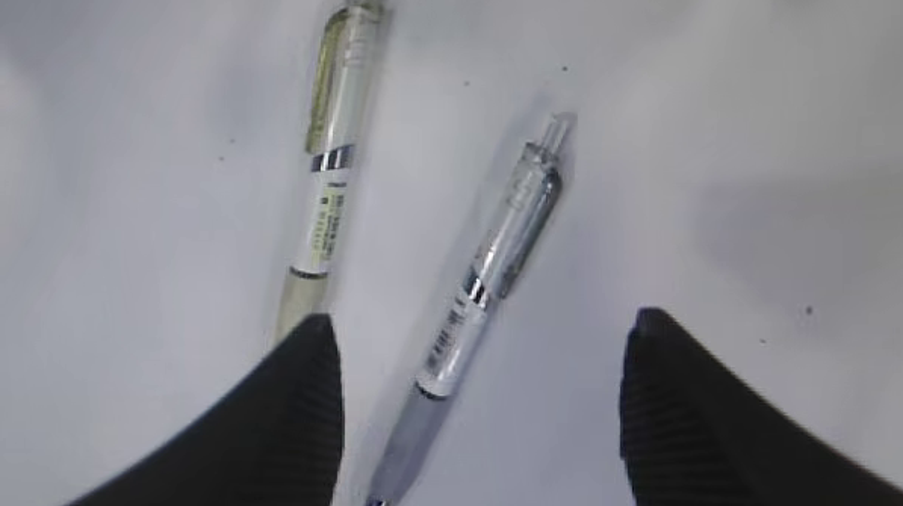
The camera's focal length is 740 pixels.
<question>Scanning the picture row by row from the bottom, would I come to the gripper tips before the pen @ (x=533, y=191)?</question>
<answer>yes</answer>
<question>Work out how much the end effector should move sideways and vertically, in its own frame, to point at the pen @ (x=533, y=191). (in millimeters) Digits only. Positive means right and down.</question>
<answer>19, 21</answer>
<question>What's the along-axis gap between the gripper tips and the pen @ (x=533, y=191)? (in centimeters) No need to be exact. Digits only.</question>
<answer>10</answer>
